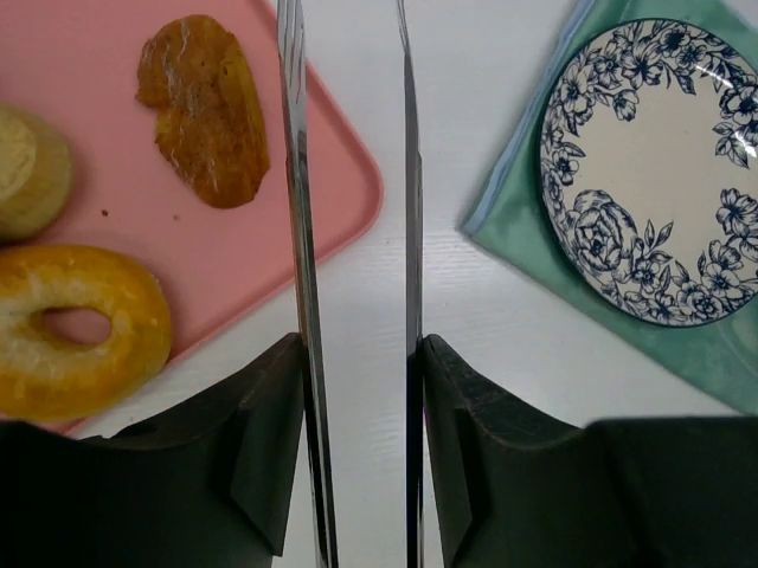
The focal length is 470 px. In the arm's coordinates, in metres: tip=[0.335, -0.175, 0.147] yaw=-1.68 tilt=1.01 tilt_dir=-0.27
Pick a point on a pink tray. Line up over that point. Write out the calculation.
Pink tray: pixel (119, 178)
Where the gripper would land: (318, 339)
Error right in the image: about -0.111 m
Error up in the image: about 0.088 m
Image right, in the arm's axes = (cos(yaw), sin(yaw)) = (cos(-1.68), sin(-1.68)) = (-0.109, -0.994)
Image up, in the arm's axes = (-sin(yaw), cos(yaw)) = (0.994, -0.109)
Move = error right * image right + error up * image up = -0.111 * (-0.109, -0.994) + 0.088 * (0.994, -0.109) = (0.100, 0.101) m
New position = tip + move = (0.335, -0.175) + (0.100, 0.101) = (0.435, -0.074) m
Length of the move = sqrt(0.100^2 + 0.101^2) = 0.142 m
Lined up before moving (within 0.02 m)? 0.142 >= 0.02, so no
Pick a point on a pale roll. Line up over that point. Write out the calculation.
Pale roll: pixel (24, 172)
Where the gripper would land: (318, 339)
Error right in the image: about -0.139 m
Error up in the image: about 0.076 m
Image right, in the arm's axes = (cos(yaw), sin(yaw)) = (cos(-1.68), sin(-1.68)) = (-0.109, -0.994)
Image up, in the arm's axes = (-sin(yaw), cos(yaw)) = (0.994, -0.109)
Move = error right * image right + error up * image up = -0.139 * (-0.109, -0.994) + 0.076 * (0.994, -0.109) = (0.091, 0.130) m
New position = tip + move = (0.335, -0.175) + (0.091, 0.130) = (0.426, -0.045) m
Length of the move = sqrt(0.091^2 + 0.130^2) = 0.159 m
Lined up before moving (within 0.02 m)? 0.159 >= 0.02, so no
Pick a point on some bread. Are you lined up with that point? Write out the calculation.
Bread: pixel (207, 107)
Where the gripper would land: (318, 339)
Error right in the image: about -0.064 m
Error up in the image: about 0.121 m
Image right, in the arm's axes = (cos(yaw), sin(yaw)) = (cos(-1.68), sin(-1.68)) = (-0.109, -0.994)
Image up, in the arm's axes = (-sin(yaw), cos(yaw)) = (0.994, -0.109)
Move = error right * image right + error up * image up = -0.064 * (-0.109, -0.994) + 0.121 * (0.994, -0.109) = (0.127, 0.050) m
New position = tip + move = (0.335, -0.175) + (0.127, 0.050) = (0.462, -0.125) m
Length of the move = sqrt(0.127^2 + 0.050^2) = 0.136 m
Lined up (within 0.02 m)? 0.136 >= 0.02, so no
